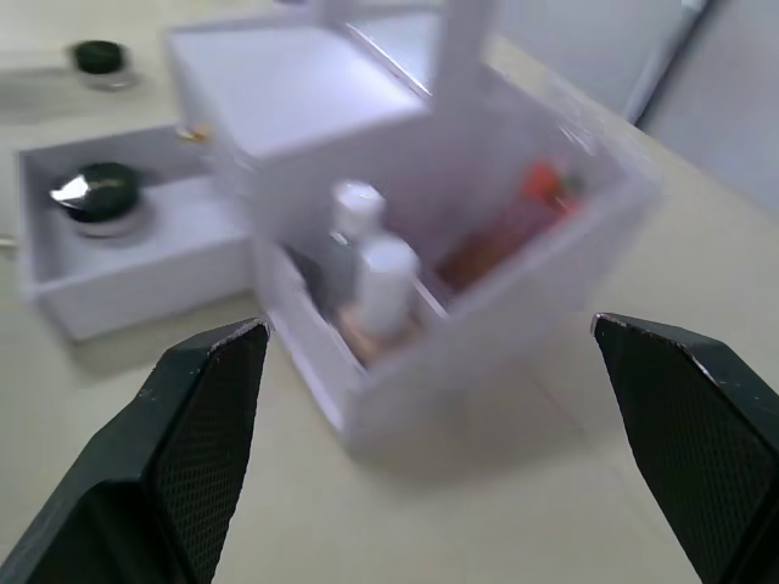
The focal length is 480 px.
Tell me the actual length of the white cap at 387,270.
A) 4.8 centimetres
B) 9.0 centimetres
A
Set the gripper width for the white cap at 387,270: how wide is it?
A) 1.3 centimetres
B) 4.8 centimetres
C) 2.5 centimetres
C
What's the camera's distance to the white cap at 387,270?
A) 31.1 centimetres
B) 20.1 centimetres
B
